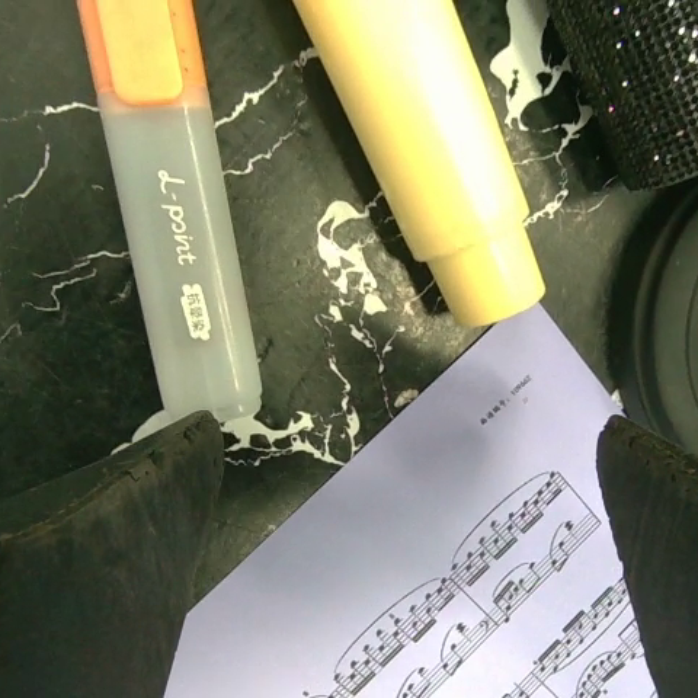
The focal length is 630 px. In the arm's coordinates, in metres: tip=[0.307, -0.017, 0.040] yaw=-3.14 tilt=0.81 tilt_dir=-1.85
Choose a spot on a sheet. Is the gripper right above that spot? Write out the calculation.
Sheet: pixel (431, 585)
Spot straight below the gripper: (381, 408)
Gap right in the image: about 0.016 m
Gap up in the image: about -0.055 m
Image right, in the arm's axes = (cos(yaw), sin(yaw)) = (cos(-3.14), sin(-3.14)) = (-1.000, -0.002)
Image up, in the arm's axes = (-sin(yaw), cos(yaw)) = (0.002, -1.000)
Move = gap right * image right + gap up * image up = 0.016 * (-1.000, -0.002) + (-0.055) * (0.002, -1.000) = (-0.016, 0.055) m
Goal = tip + move = (0.307, -0.017) + (-0.016, 0.055) = (0.291, 0.038) m
Distance to move = sqrt((-0.016)^2 + 0.055^2) = 0.057 m
Lined up (within 0.02 m)? 0.057 >= 0.02, so no
